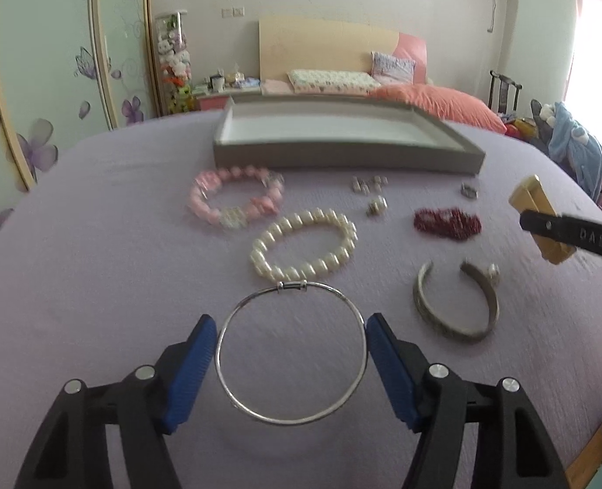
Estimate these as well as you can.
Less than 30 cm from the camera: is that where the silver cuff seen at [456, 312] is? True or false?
True.
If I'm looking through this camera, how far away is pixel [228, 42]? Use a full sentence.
Along the camera's viewing axis, pixel [228, 42] is 163.6 cm out.
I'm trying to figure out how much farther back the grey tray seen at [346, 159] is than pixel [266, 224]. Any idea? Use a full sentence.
Seen from the camera, the grey tray seen at [346, 159] lies further off than pixel [266, 224] by about 6.0 cm.
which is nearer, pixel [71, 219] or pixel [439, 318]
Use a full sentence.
Measured from the camera, the closer of pixel [71, 219] and pixel [439, 318] is pixel [439, 318].
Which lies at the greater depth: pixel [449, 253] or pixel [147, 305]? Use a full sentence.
Measured from the camera, the farther of pixel [449, 253] and pixel [147, 305] is pixel [449, 253].
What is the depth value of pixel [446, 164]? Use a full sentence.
The estimated depth of pixel [446, 164] from the camera is 27.9 cm.
